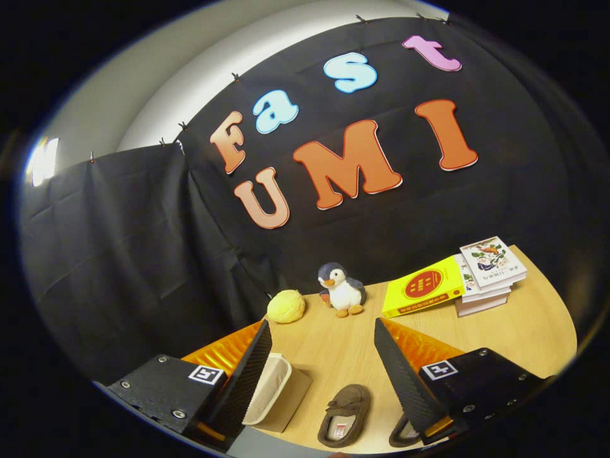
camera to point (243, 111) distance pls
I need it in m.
0.851 m

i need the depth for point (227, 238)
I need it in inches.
49.2 in

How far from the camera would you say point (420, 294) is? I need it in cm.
51.2 cm

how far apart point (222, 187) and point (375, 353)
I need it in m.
1.157 m

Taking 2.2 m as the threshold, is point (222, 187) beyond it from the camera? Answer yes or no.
no

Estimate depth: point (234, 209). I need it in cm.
113.6 cm

